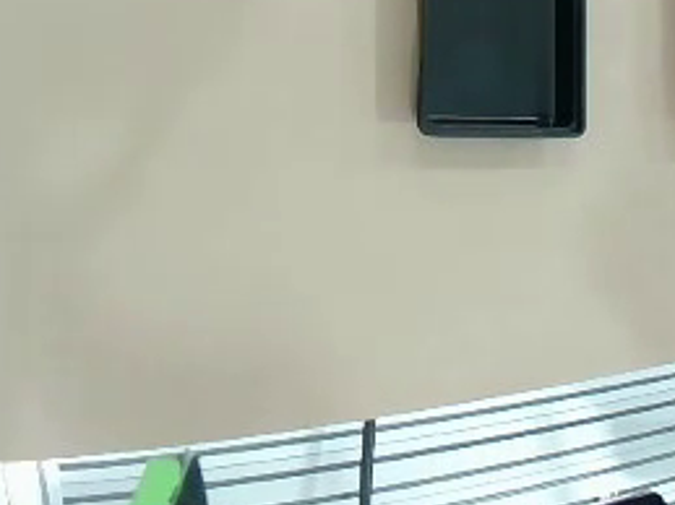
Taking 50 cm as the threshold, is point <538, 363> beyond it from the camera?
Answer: yes
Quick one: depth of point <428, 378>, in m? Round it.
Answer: 0.70 m
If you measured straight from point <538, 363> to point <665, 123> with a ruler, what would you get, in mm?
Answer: 230 mm
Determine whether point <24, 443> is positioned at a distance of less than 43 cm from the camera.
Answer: no
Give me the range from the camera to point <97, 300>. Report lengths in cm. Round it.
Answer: 62 cm
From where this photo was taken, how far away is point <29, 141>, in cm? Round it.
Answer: 59 cm
